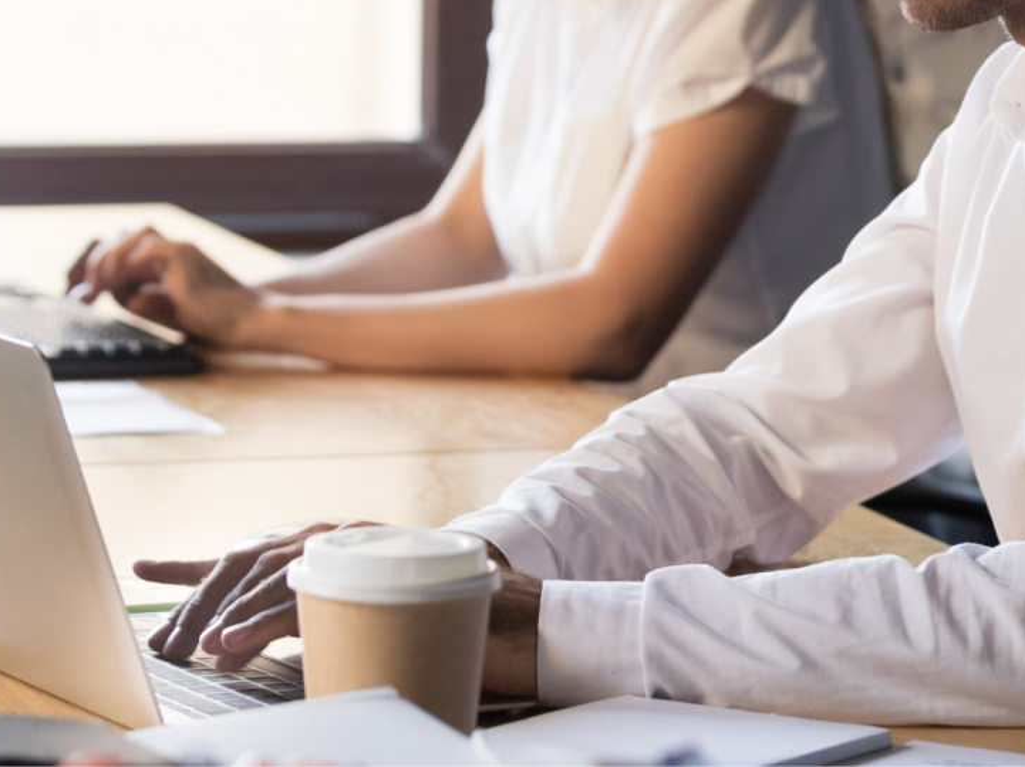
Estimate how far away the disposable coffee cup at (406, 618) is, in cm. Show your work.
Opposite edges: (287, 581), (500, 581)
True size ≈ 9.5 cm
Size in the image = 500 − 287 = 213 px
Focal length ≈ 3260 px
Distance from the camera = focal length × true size / size in the image = 3260 × 9.5 / 213 = 145.4 cm
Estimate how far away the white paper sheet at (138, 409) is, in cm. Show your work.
Opposite edges: (67, 427), (220, 423)
True size ≈ 11.9 cm
Size in the image = √((220 − 67)² + (427 − 423)²) = 153 px
Distance from the camera = focal length × true size / size in the image = 3260 × 11.9 / 153 = 253.6 cm
